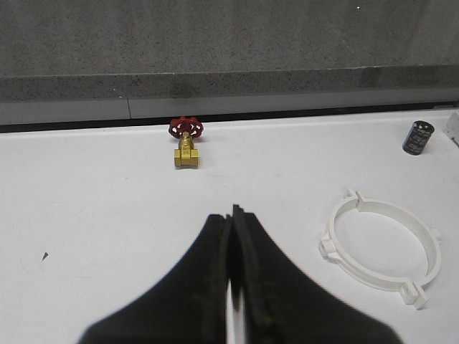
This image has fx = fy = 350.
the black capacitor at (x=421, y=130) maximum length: 5.3cm
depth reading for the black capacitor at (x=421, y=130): 51.5cm
